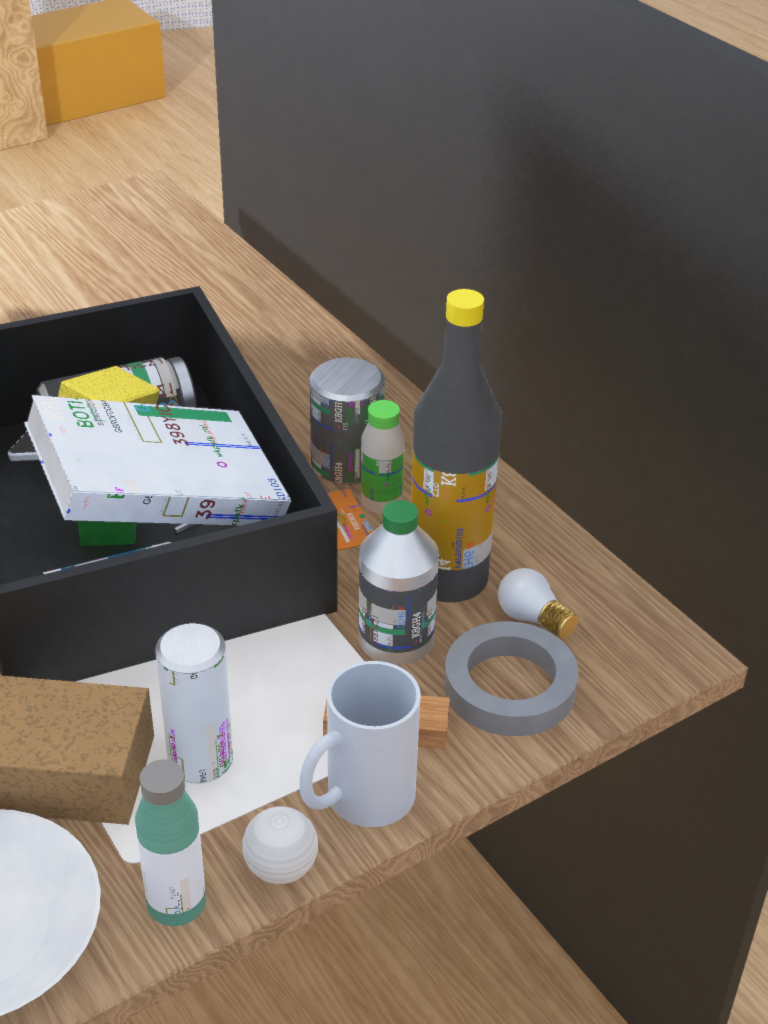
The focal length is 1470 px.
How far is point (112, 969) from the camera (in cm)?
105.1
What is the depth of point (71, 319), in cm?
150.2
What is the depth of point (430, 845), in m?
1.157
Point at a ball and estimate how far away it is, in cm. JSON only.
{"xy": [280, 845], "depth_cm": 107.6}
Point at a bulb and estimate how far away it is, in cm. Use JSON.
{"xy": [535, 602], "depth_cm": 130.4}
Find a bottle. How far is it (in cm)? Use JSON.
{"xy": [398, 587], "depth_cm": 123.3}
